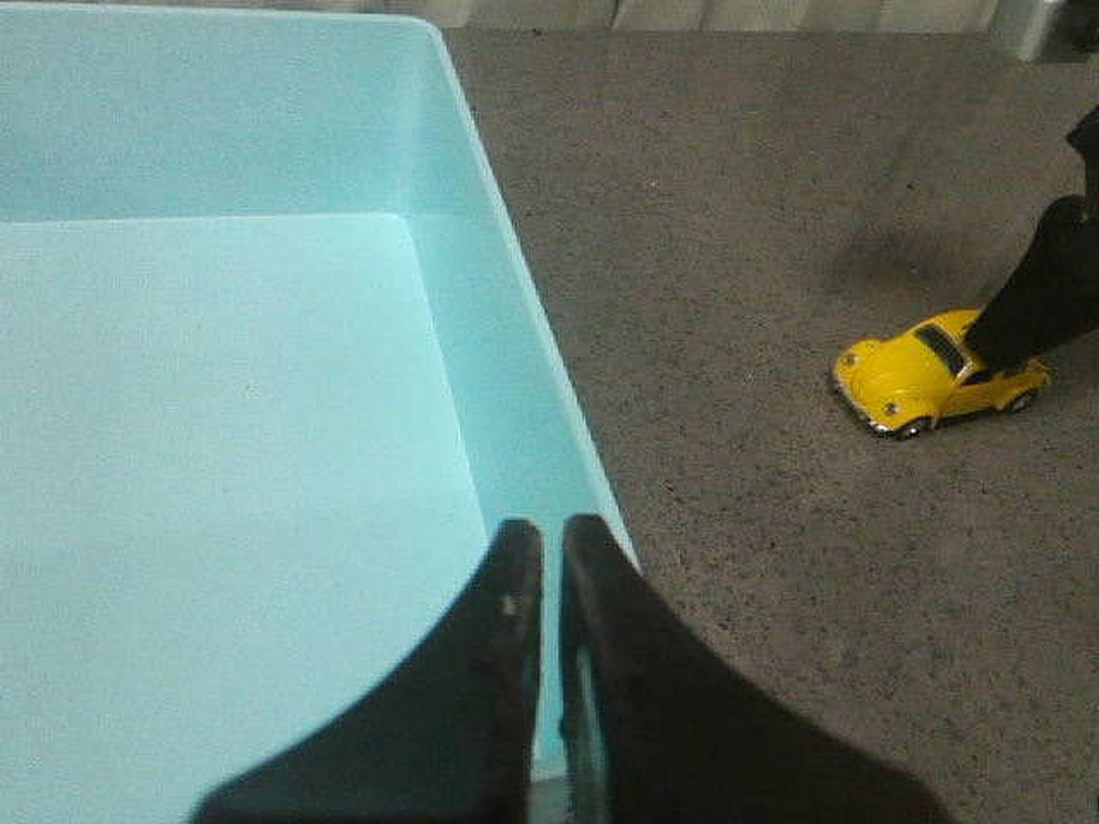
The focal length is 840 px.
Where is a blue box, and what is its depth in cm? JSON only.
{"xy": [287, 390], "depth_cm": 34.5}
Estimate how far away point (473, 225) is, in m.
0.314
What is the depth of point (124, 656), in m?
0.266
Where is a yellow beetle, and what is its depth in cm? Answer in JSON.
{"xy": [905, 381], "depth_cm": 38.7}
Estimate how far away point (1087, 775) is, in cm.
29.9
